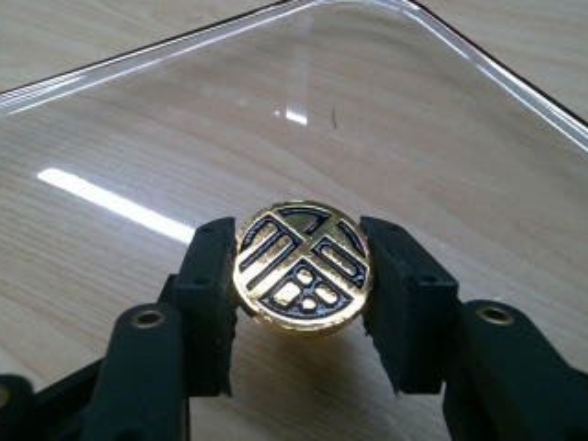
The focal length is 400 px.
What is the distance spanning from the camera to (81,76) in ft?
0.583

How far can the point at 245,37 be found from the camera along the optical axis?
0.197 m

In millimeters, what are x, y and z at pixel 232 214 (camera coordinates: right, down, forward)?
(-22, -2, 142)

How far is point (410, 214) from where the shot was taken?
14.6cm

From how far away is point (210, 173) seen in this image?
0.151 m

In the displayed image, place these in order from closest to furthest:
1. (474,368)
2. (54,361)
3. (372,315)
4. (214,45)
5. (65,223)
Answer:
(474,368) < (372,315) < (54,361) < (65,223) < (214,45)

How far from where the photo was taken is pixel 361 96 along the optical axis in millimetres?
177

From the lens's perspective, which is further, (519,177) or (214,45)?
(214,45)

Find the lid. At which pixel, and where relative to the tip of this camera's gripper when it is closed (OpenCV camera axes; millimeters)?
[149, 138], offset (-59, -40, 46)

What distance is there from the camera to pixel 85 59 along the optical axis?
184 mm

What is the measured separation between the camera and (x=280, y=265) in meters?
0.086

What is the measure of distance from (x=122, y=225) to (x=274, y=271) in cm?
7.8

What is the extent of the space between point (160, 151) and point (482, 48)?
0.160 m

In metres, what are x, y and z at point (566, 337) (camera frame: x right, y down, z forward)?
(0.081, 0.035, 0.126)

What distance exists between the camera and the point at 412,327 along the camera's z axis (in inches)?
2.88

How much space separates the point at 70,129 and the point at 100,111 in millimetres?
15

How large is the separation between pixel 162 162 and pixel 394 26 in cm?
13.8

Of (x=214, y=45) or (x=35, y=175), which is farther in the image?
(x=214, y=45)
